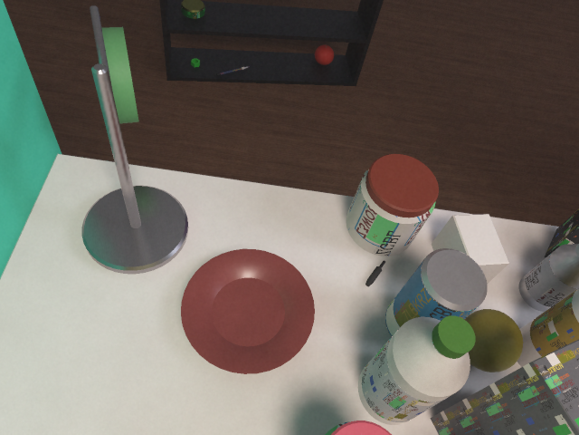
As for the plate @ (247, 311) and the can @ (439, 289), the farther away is the plate.
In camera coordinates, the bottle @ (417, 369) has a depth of 15.1 inches.
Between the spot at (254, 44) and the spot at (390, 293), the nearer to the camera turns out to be the spot at (390, 293).
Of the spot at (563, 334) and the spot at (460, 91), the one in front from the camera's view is the spot at (563, 334).
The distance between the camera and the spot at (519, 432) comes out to 14.3 inches.
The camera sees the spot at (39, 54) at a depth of 74.6 inches.
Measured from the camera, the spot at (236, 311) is 20.7 inches away.
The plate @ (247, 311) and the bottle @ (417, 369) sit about 8.2 inches from each other.
